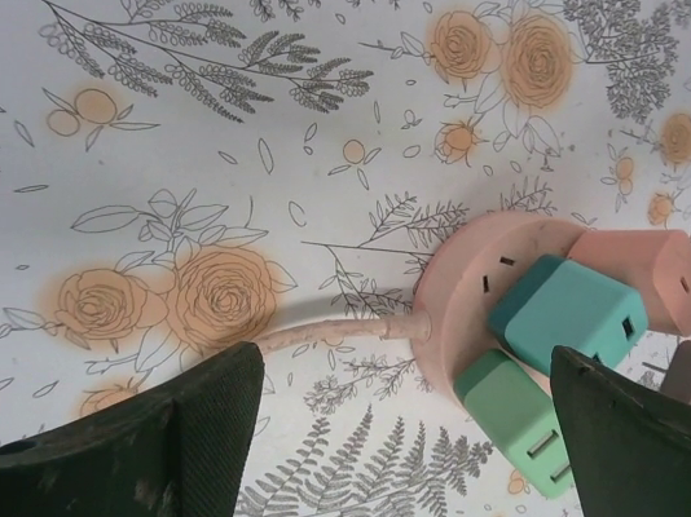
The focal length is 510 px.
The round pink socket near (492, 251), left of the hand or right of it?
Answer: right
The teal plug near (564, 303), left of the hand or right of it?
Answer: right
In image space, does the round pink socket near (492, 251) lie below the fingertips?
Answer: no
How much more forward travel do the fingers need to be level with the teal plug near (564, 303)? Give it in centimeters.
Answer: 3.5
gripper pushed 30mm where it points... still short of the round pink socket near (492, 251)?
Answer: yes
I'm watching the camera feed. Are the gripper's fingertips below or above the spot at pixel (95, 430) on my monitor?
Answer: above
